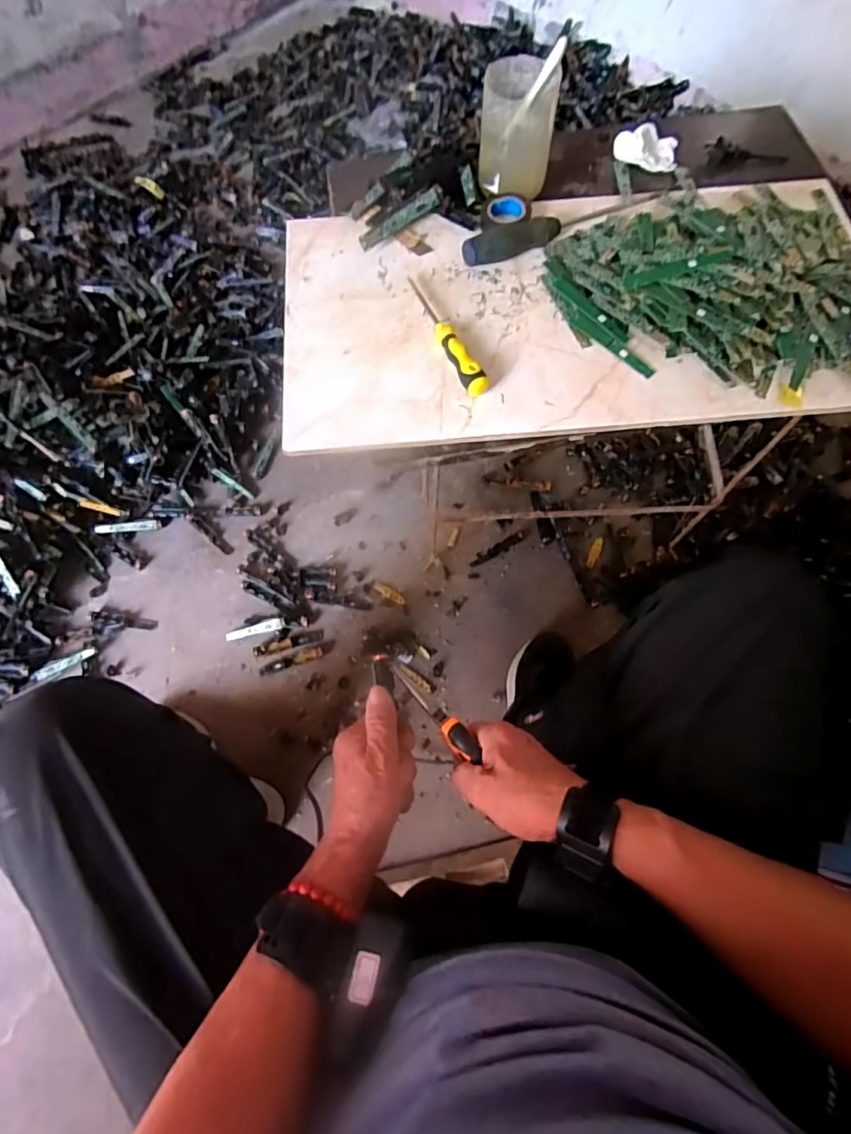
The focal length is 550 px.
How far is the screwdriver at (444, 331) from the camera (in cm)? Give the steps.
Opposite edges: (410, 277), (479, 396)
Actual size across the view ≈ 13.1 cm
Size in the image = √((479 − 410)² + (396 − 277)²) = 138 px
Distance from the camera = focal length × actual size / size in the image = 550 × 13.1 / 138 = 52.2 cm
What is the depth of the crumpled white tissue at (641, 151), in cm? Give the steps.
Opposite edges: (612, 148), (677, 148)
Actual size across the view ≈ 7.4 cm
Size in the image = 677 − 612 = 65 px
Distance from the camera = focal length × actual size / size in the image = 550 × 7.4 / 65 = 62.6 cm
